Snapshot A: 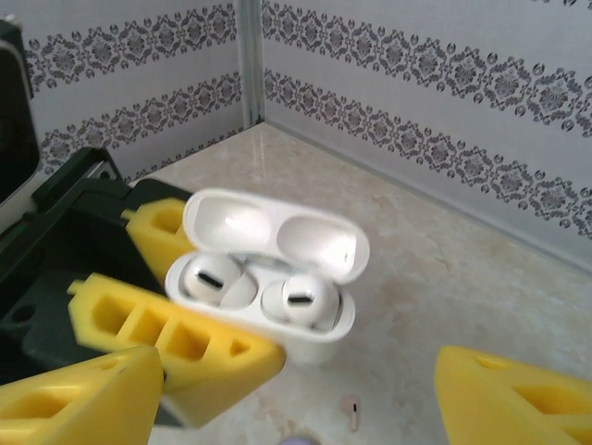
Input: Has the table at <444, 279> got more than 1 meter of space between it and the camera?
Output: No
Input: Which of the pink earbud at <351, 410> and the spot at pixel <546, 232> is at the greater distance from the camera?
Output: The spot at pixel <546, 232>
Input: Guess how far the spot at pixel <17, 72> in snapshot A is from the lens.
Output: 0.100 meters
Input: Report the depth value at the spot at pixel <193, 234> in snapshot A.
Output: 0.117 meters
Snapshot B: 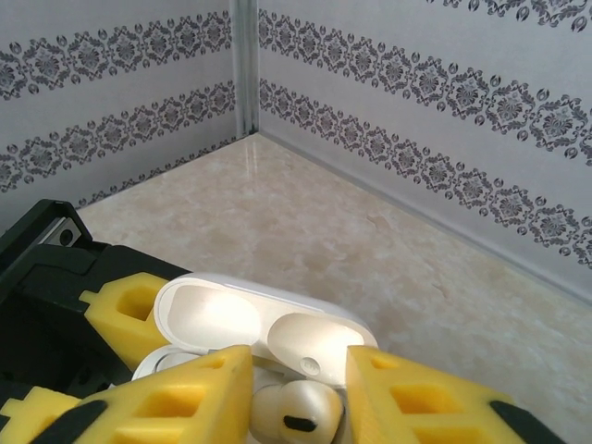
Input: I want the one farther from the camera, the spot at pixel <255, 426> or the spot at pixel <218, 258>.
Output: The spot at pixel <218, 258>
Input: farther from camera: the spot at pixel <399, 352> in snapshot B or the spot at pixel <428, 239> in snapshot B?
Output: The spot at pixel <428, 239> in snapshot B
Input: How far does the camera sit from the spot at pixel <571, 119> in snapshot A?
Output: 0.464 meters
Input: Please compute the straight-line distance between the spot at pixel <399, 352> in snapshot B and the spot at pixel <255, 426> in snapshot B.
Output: 0.383 meters
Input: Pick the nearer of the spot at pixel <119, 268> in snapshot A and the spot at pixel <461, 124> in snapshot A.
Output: The spot at pixel <119, 268> in snapshot A
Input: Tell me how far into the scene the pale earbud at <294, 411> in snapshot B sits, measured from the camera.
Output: 0.084 meters
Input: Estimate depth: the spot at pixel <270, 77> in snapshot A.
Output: 0.813 meters
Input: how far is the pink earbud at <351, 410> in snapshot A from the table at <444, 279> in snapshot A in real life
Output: 0.229 meters
